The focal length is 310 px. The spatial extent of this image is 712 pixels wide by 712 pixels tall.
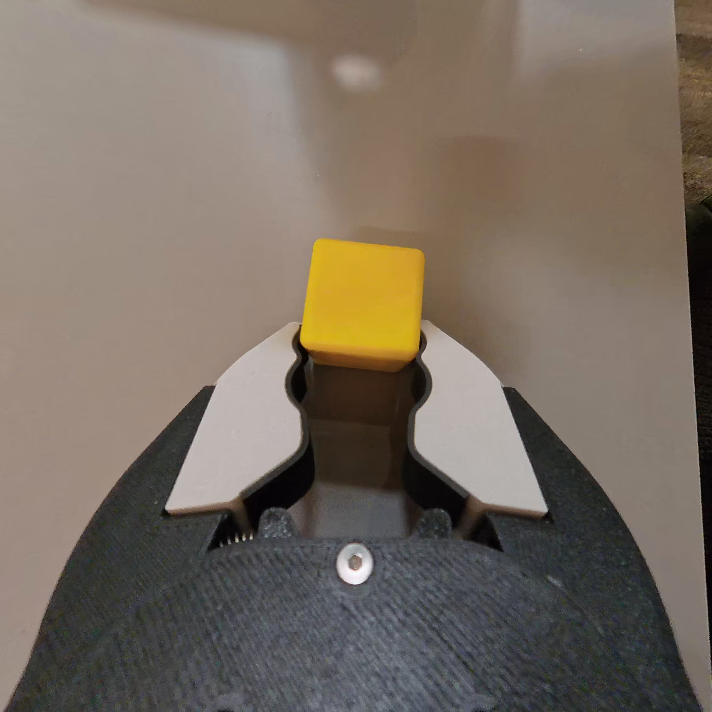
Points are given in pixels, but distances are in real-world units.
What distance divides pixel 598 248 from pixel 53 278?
0.894 ft

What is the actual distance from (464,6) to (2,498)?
13.83 inches

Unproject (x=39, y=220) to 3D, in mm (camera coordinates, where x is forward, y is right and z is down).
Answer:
(156, -157, -68)

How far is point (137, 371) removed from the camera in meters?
0.144

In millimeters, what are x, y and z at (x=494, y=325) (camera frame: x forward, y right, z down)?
(151, 68, -15)

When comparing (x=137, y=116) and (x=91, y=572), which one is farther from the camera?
(x=137, y=116)

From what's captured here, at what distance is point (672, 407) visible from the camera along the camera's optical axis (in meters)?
0.145

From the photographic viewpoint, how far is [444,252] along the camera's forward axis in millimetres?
157

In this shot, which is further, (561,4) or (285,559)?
(561,4)

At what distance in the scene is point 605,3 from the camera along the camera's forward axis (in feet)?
0.614

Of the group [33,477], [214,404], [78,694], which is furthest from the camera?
[33,477]

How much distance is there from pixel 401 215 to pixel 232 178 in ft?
0.298

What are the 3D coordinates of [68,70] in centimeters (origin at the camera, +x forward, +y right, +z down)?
(17.1, -15.8, -15.8)

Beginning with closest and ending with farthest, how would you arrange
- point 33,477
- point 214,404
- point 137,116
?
1. point 214,404
2. point 33,477
3. point 137,116

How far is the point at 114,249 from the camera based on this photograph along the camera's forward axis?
0.154m

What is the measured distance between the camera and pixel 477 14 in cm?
18.4

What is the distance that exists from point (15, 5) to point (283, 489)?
31.1 centimetres

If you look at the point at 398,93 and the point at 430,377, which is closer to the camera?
the point at 430,377

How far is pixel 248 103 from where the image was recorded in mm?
170

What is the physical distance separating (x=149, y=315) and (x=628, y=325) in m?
0.234

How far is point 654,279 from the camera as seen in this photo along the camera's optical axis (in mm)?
156

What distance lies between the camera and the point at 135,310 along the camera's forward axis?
0.149m

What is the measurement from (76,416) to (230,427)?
110 millimetres
